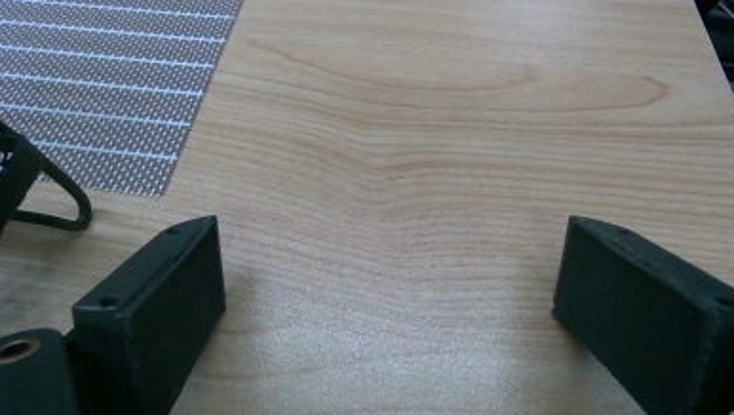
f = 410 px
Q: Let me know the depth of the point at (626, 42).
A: 151 millimetres.
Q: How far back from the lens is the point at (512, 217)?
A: 116 millimetres.
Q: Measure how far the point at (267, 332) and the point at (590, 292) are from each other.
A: 70 millimetres.
